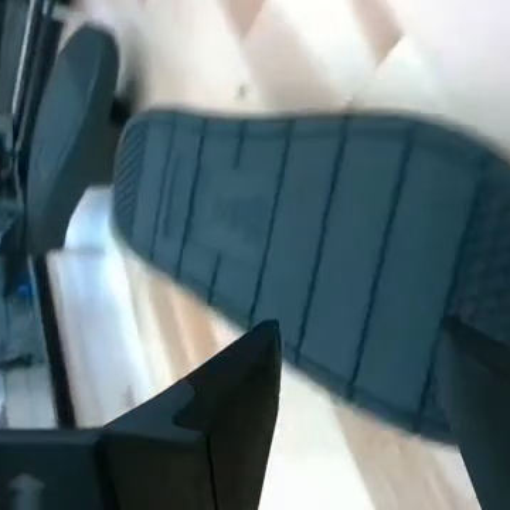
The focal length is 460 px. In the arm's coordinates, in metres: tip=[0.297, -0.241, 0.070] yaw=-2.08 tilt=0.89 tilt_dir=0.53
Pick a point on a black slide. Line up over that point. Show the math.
Black slide: pixel (349, 255)
Spot straight below the gripper: (505, 320)
Gap right in the image ≈ -0.036 m
Gap up in the image ≈ 0.023 m
Image right, in the arm's axes = (cos(yaw), sin(yaw)) = (cos(-2.08), sin(-2.08)) = (-0.487, -0.873)
Image up, in the arm's axes = (-sin(yaw), cos(yaw)) = (0.873, -0.487)
Move = gap right * image right + gap up * image up = -0.036 * (-0.487, -0.873) + 0.023 * (0.873, -0.487) = (0.038, 0.020) m
New position = tip + move = (0.297, -0.241) + (0.038, 0.020) = (0.335, -0.221) m
Distance to move = sqrt(0.038^2 + 0.020^2) = 0.043 m
Lined up before the move (within 0.02 m)? 0.043 >= 0.02, so no
